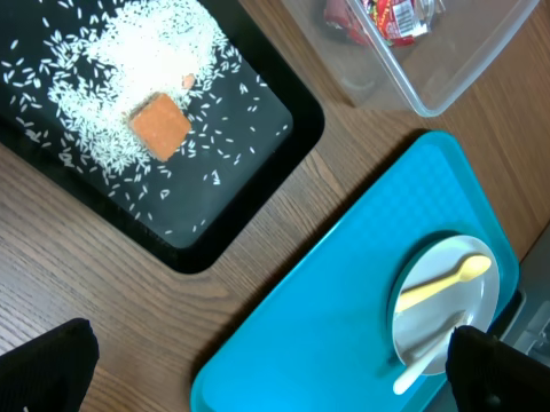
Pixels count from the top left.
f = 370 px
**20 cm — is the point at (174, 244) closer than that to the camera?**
no

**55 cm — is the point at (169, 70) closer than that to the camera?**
yes

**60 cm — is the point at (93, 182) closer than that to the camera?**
yes

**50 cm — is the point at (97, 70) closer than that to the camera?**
yes

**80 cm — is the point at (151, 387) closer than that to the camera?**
yes

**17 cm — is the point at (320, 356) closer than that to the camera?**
no

